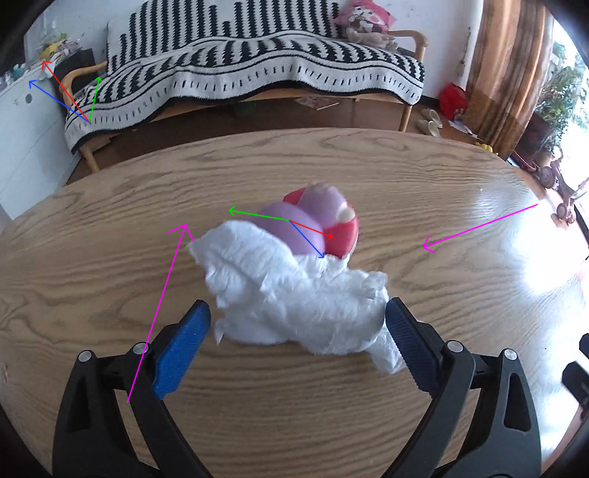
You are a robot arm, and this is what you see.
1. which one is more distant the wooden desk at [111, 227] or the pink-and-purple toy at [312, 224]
The wooden desk.
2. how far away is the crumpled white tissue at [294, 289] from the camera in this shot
About 98 millimeters.
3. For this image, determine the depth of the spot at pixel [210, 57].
About 572 millimeters.
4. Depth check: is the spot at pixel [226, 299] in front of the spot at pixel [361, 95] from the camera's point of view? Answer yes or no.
Yes.
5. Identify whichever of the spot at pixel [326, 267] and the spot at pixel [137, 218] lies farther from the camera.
The spot at pixel [137, 218].
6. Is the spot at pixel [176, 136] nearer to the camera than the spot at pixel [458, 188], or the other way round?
The spot at pixel [458, 188].
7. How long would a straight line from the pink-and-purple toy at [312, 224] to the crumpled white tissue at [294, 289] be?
About 40 millimeters.
